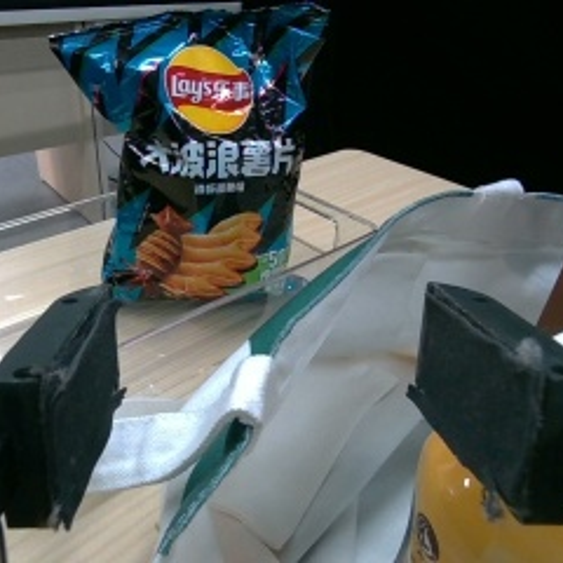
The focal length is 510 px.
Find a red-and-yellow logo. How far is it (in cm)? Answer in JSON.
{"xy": [209, 87], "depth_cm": 31.1}
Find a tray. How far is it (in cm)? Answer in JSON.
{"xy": [8, 266], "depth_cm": 42.9}
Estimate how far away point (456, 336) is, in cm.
8.6
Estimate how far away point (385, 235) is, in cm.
20.7
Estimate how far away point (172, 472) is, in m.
0.17
